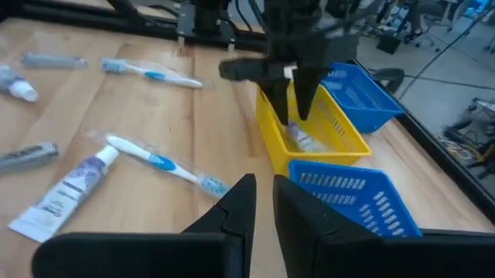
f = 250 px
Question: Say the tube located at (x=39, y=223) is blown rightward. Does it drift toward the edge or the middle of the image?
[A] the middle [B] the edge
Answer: [A] the middle

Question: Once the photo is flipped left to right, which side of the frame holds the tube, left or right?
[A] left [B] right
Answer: [B] right

